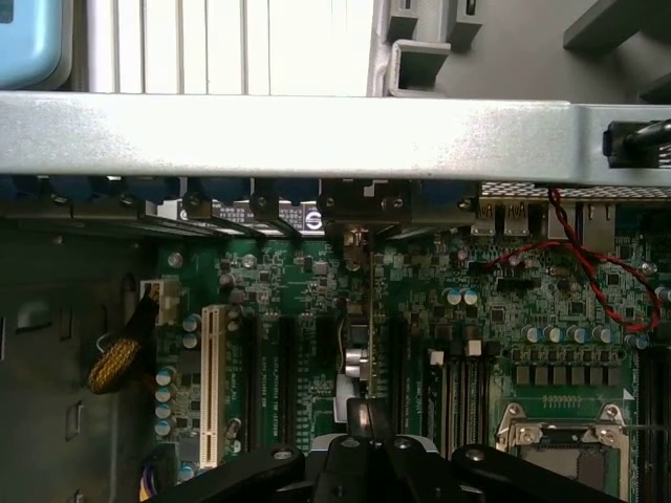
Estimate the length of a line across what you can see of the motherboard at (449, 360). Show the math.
Physical span ≈ 28.0 cm
Endpoints: (157, 347), (649, 369)
Span in the image = √((649 − 157)² + (369 − 347)²) = 492 px
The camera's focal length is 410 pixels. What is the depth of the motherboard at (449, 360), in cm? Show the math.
Depth = focal length × physical span / span in the image = 410 × 28.0 / 492 = 23.3 cm
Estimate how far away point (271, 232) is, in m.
0.22
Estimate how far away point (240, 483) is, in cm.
8.9
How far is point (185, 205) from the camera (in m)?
0.12
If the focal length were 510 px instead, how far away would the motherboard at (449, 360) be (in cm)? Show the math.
Depth = focal length × physical span / span in the image = 510 × 28.0 / 492 = 29.0 cm
